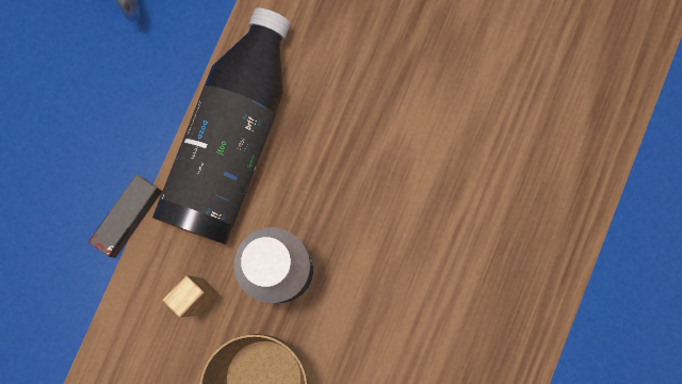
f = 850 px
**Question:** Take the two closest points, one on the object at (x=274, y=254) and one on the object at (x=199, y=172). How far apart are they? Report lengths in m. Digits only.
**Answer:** 0.019

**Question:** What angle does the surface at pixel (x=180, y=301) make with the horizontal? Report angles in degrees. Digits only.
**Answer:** 0

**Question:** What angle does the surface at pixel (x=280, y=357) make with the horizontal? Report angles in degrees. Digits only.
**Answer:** 0

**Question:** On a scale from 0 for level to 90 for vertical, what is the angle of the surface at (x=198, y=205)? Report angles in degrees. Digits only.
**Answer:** 10

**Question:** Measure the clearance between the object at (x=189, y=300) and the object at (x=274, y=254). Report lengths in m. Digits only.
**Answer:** 0.027

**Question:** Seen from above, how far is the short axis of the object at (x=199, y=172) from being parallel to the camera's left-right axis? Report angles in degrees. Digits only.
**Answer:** 19

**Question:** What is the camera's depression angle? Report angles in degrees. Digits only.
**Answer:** 83

